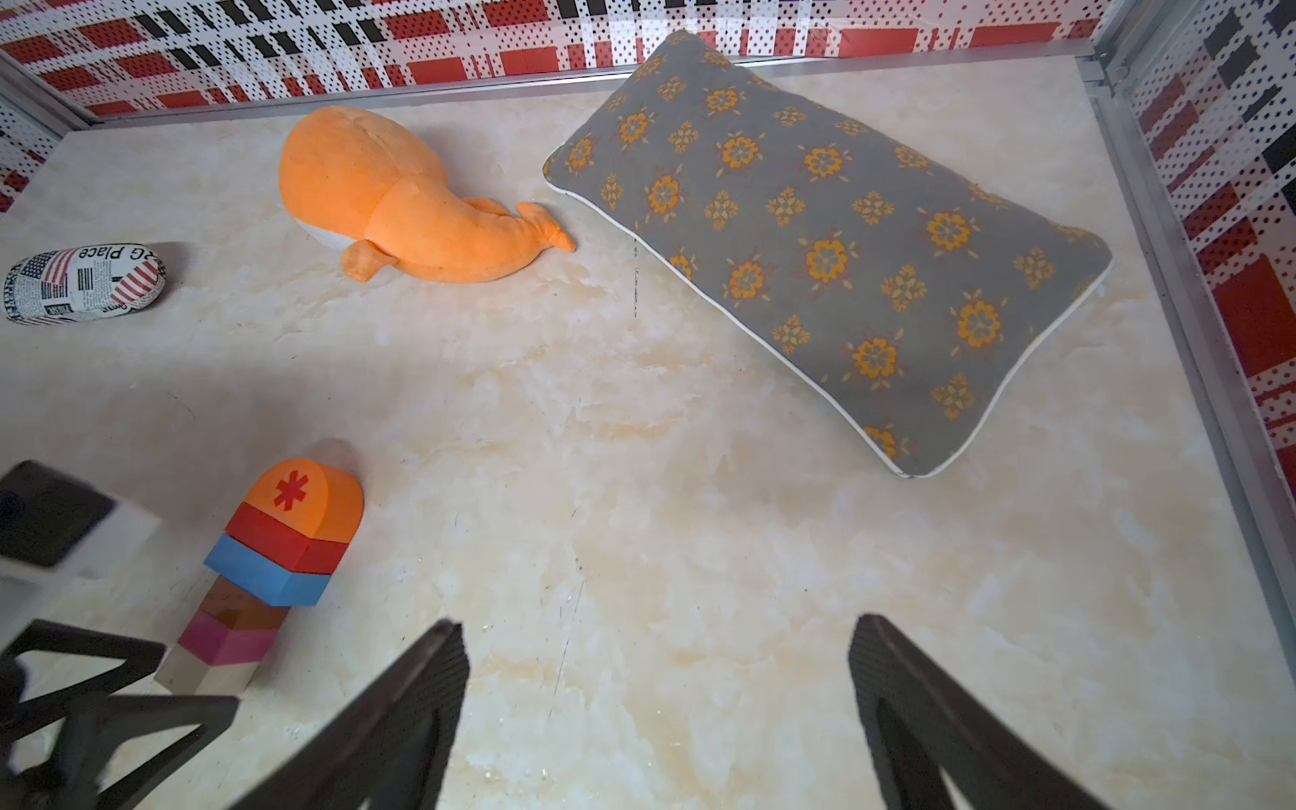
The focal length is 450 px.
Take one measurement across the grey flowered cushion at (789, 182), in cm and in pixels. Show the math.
Actual size ≈ 33.8 cm
Edges: (645, 61), (1015, 370)
Apparent size = √((1015 − 645)² + (370 − 61)²) = 482 px
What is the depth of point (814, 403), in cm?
29.9
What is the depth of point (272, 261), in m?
0.429
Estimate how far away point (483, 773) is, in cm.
24.8
